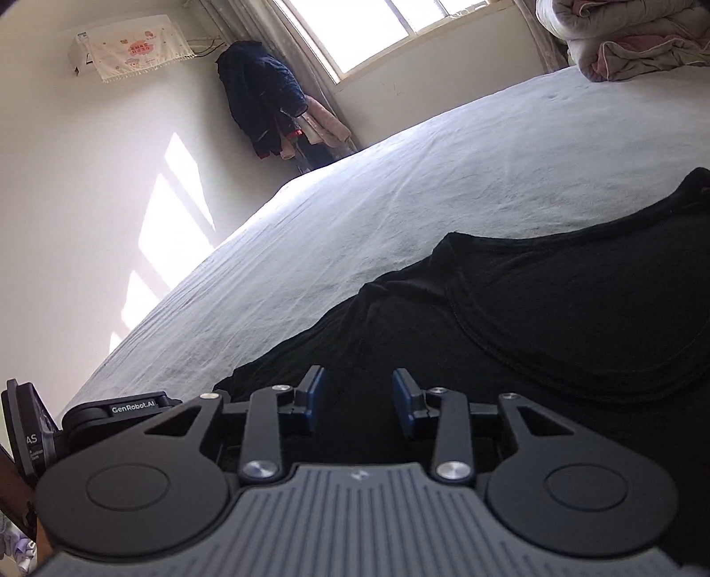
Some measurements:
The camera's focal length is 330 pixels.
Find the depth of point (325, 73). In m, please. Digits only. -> 2.075
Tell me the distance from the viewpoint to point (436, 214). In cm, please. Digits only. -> 33.7
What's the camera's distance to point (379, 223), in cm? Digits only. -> 41.3
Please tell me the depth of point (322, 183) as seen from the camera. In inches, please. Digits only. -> 41.0
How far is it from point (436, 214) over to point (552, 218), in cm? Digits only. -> 14.3
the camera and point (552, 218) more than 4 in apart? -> Yes
